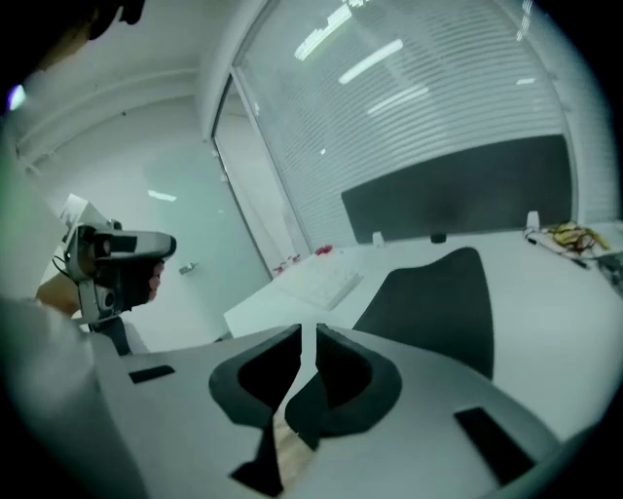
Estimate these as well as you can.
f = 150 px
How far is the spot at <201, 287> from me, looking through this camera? 1.33 m
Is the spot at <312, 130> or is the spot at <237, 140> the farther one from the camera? The spot at <237, 140>
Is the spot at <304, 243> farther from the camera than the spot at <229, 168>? No
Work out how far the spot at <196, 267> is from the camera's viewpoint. 1.30 m
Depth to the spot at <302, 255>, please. 2.10 m
